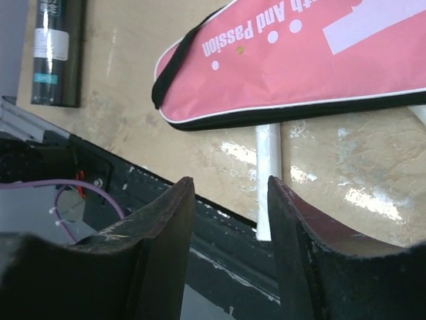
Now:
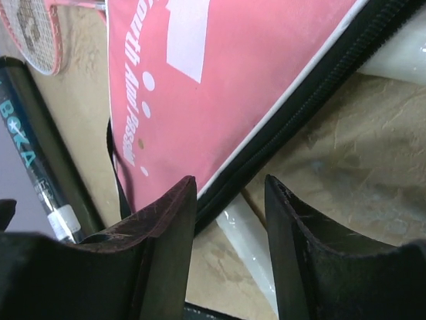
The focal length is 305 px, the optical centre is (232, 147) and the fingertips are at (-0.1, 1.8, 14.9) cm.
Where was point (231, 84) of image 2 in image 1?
[354, 70]
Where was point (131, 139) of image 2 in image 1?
[230, 41]
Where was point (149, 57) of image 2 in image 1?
[311, 16]
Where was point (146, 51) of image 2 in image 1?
[312, 11]
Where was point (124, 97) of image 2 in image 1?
[252, 15]
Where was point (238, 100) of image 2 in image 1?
[351, 79]
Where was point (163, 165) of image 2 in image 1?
[247, 74]
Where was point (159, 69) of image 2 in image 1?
[311, 27]
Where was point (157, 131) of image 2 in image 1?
[271, 55]
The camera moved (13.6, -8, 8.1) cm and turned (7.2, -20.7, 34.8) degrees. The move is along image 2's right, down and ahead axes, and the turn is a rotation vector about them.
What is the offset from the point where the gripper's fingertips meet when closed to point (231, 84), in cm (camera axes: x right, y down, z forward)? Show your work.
Same point in image 1: (354, 70)
Lens distortion: small
With the camera's turn undone = (354, 70) rotated by (-7.2, 20.7, -34.8) degrees = (421, -3)
Shift in x = 421 − 231 = 190 px
Pixels from centre = 421 − 232 = 189 px
Depth = (focal length × move right − pixels from centre × move ahead) / shift = (305 × 13.6 − 189 × 8.1) / 190 = (4148 − 1530.9) / 190 = 2617.1 / 190 = 13.8 cm
Right of the camera = (x − centre x) × depth / focal length = (231 − 232) × 13.8 / 305 = 0.0 cm
Down from the camera = (y − centre y) × depth / focal length = (84 − 147) × 13.8 / 305 = -2.9 cm
From the fingertips = (right, down, depth) − fingertips = (0.0, -2.9, 13.8) − (-0.1, 1.8, 14.9) = (0.1, -4.7, -1.1) cm
Between the fingers? no
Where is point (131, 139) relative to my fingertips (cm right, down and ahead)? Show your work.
Same point in image 1: (230, 41)
Lens distortion: small
With the camera's turn undone = (230, 41) rotated by (-7.2, 20.7, -34.8) degrees = (285, 65)
Shift in x = 285 − 131 = 154 px
Pixels from centre = 285 − 232 = 53 px
Depth = (focal length × move right − pixels from centre × move ahead) / shift = (305 × 13.6 − 53 × 8.1) / 154 = (4148 − 429.3) / 154 = 3718.7 / 154 = 24.1 cm
Right of the camera = (x − centre x) × depth / focal length = (131 − 232) × 24.1 / 305 = -8.0 cm
Down from the camera = (y − centre y) × depth / focal length = (139 − 147) × 24.1 / 305 = -0.6 cm
From the fingertips = (right, down, depth) − fingertips = (-8.0, -0.6, 24.1) − (-0.1, 1.8, 14.9) = (-7.9, -2.4, 9.2) cm
Between the fingers? no
